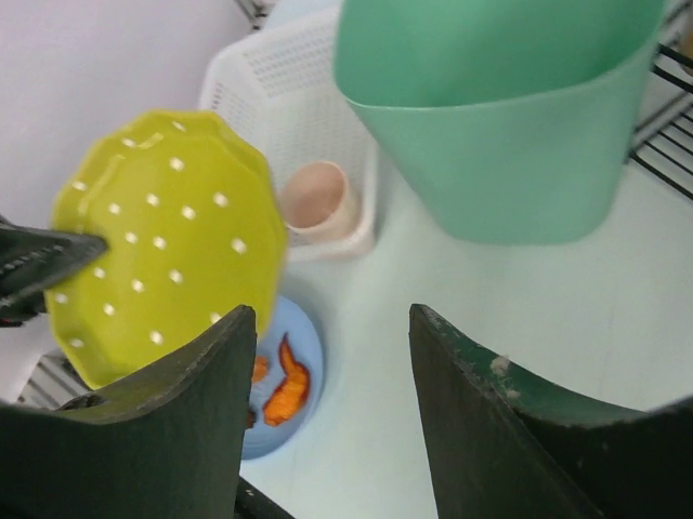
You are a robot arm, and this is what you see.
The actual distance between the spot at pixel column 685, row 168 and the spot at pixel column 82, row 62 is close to 779 mm.
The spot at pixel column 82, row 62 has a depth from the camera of 674 mm.
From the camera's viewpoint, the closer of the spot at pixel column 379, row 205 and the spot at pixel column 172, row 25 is the spot at pixel column 379, row 205.
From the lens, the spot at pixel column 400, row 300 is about 532 mm away.
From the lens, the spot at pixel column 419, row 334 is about 129 mm away.
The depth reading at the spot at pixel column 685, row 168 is 456 mm.
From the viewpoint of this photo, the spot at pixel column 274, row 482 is 513 mm away.
